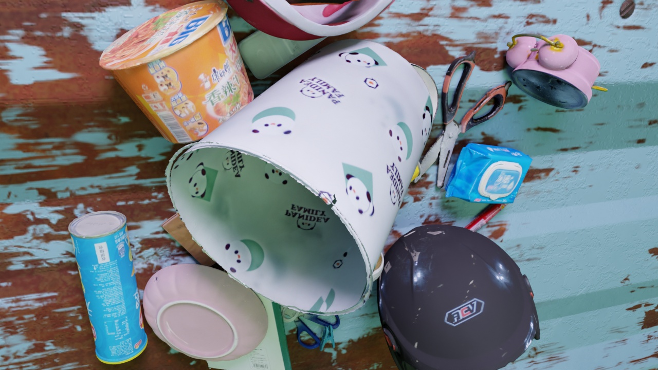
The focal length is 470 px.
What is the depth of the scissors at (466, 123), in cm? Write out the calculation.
Edges: (462, 56), (418, 180)
Real size across the line of sight ≈ 21.0 cm
Size in pixels = √((462 - 418)² + (180 - 56)²) = 132 px
Distance from the camera = focal length · real size / size in pixels = 470 · 21.0 / 132 = 74.8 cm
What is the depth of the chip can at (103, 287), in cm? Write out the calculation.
Edges: (93, 212), (121, 363)
Real size across the line of sight ≈ 21.4 cm
Size in pixels = √((121 - 93)² + (363 - 212)²) = 154 px
Distance from the camera = focal length · real size / size in pixels = 470 · 21.4 / 154 = 65.3 cm
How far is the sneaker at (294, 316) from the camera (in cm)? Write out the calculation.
Edges: (283, 318), (384, 260)
Real size across the line of sight ≈ 17.9 cm
Size in pixels = √((384 - 283)² + (318 - 260)²) = 116 px
Distance from the camera = focal length · real size / size in pixels = 470 · 17.9 / 116 = 72.5 cm
